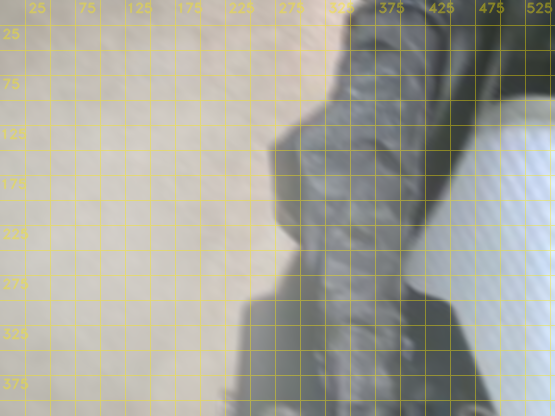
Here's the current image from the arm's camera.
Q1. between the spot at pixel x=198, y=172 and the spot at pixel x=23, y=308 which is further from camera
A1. The spot at pixel x=198, y=172

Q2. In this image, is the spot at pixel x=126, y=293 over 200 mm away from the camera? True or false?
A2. True

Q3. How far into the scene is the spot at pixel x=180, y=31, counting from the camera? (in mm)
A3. 606 mm

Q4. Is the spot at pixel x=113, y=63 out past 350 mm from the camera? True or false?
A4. True

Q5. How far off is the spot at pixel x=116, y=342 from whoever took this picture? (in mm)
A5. 475 mm

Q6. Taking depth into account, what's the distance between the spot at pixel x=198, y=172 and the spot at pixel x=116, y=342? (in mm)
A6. 139 mm

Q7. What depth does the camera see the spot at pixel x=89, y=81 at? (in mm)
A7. 567 mm

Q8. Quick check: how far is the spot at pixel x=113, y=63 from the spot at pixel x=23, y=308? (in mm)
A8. 198 mm

